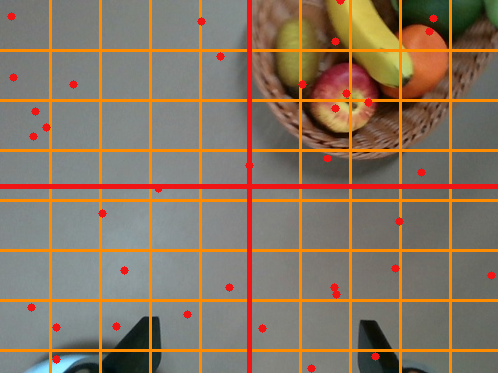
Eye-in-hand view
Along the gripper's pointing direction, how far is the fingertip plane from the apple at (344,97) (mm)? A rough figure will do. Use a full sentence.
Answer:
The remaining forward travel before the fingers are even with the apple at (344,97) is 199 mm.
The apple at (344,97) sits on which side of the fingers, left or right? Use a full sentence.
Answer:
With respect to the fingers, the apple at (344,97) is located on the right.
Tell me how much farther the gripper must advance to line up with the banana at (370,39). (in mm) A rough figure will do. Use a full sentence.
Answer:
Only counting the approach direction, the banana at (370,39) is forward of the fingertip plane by 181 mm.
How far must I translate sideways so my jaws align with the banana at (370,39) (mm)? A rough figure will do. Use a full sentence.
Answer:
Measured left/right from the fingertips, the banana at (370,39) sits 97 mm right.
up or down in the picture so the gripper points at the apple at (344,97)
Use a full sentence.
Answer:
In the camera picture, the vertical way to aim at the apple at (344,97) is up.
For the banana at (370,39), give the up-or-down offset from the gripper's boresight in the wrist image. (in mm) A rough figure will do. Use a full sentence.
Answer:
Aligning the fingers with the banana at (370,39), as seen in the wrist camera, takes a vertical move of 215 mm up.
